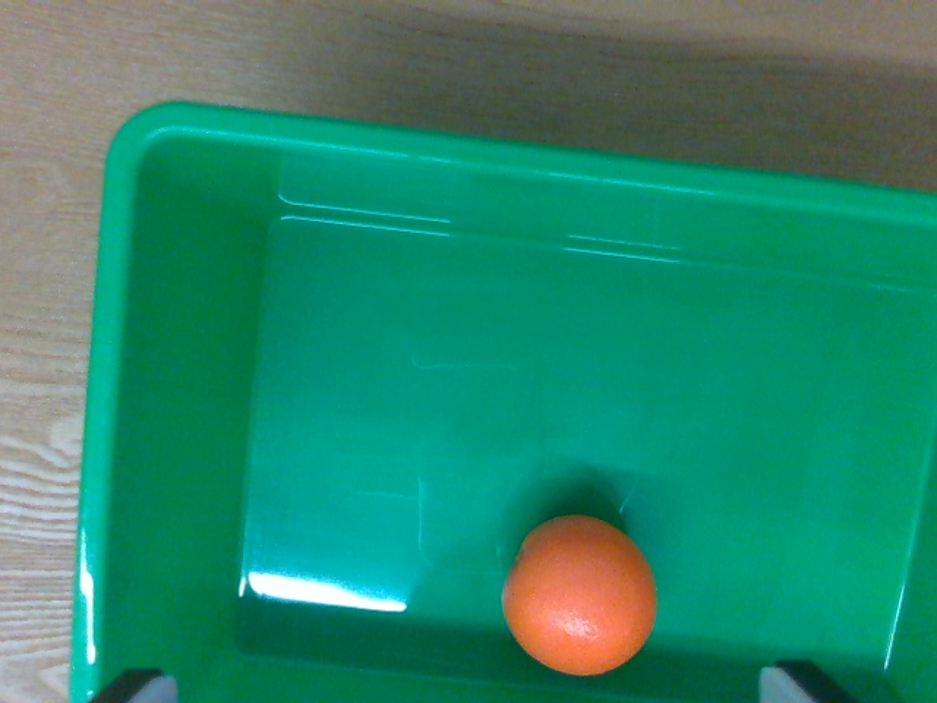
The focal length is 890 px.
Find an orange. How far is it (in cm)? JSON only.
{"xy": [580, 592], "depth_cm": 39.4}
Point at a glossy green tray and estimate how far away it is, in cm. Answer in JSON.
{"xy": [385, 347], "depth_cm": 44.3}
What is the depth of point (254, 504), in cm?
45.3
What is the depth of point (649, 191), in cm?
30.6
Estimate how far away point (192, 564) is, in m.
0.40
